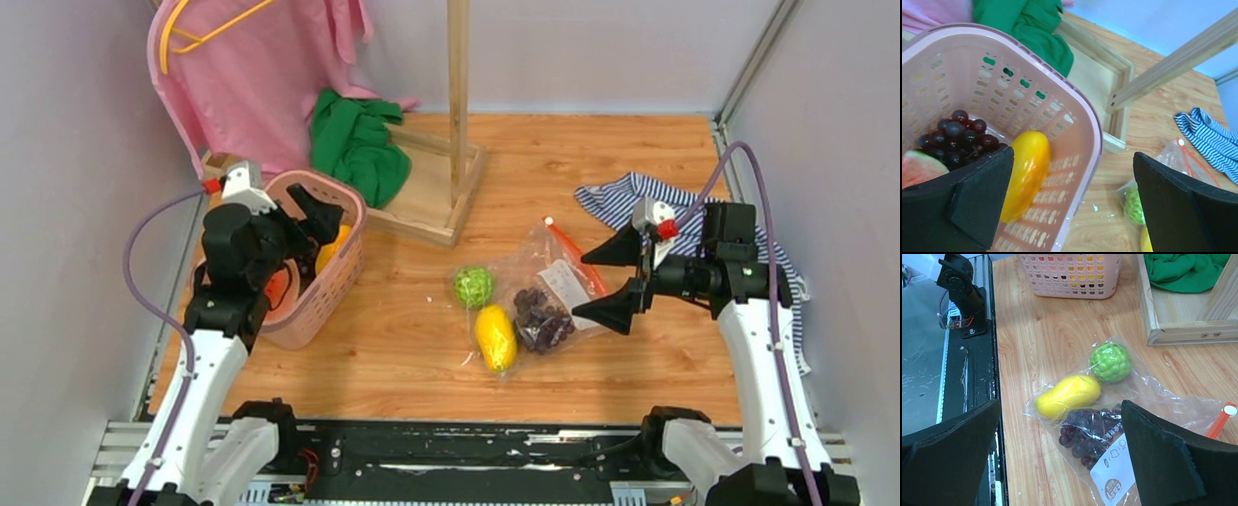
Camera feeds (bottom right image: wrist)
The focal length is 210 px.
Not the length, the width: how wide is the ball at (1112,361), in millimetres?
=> My estimate is 73 millimetres.
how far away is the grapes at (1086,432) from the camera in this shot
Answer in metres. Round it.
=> The grapes at (1086,432) sits about 0.30 metres away.
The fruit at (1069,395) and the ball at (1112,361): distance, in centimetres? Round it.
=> Just about 9 centimetres.
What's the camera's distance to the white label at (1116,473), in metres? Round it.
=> 0.26 metres, roughly.
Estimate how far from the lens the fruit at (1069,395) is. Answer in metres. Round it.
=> Estimated at 0.35 metres.
